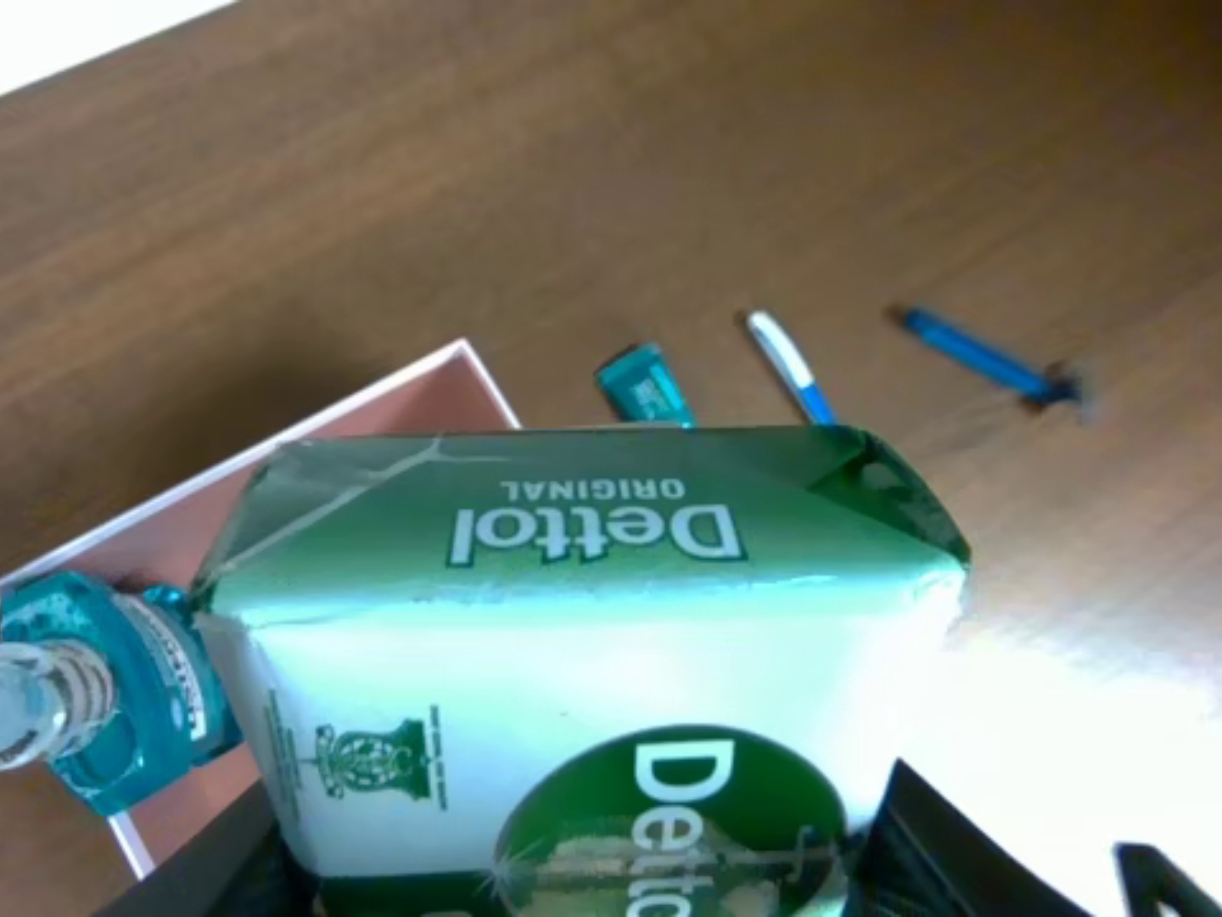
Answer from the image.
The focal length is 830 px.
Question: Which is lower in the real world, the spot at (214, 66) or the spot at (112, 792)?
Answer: the spot at (214, 66)

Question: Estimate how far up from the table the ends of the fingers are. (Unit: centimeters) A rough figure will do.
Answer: 31 cm

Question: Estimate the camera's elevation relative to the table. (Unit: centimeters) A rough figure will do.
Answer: 41 cm

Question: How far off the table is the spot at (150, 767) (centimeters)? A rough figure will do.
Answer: 13 cm

